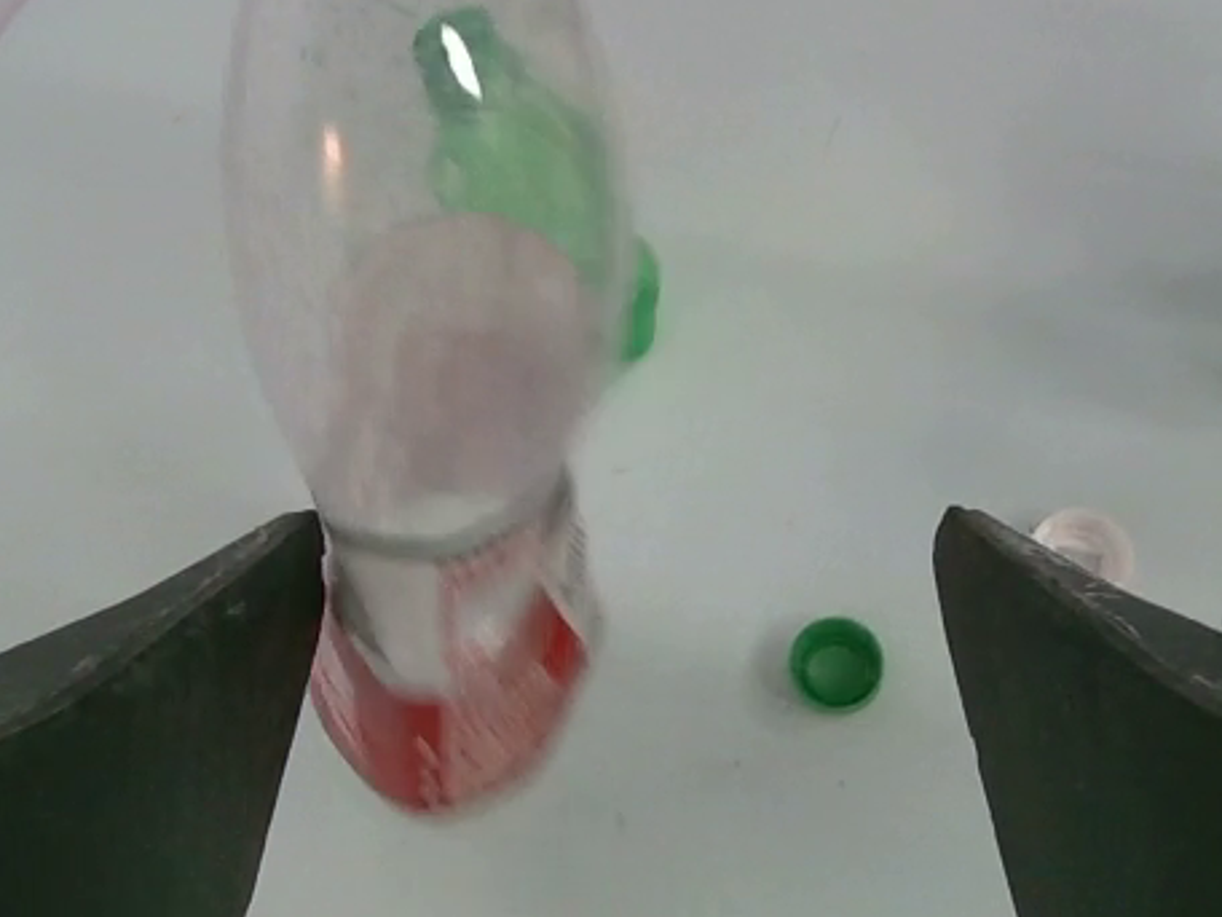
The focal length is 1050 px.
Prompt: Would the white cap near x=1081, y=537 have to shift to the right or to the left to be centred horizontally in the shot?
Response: left

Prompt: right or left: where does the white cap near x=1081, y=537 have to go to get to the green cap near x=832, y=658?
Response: left

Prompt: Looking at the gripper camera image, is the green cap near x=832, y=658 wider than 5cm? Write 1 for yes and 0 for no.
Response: 0

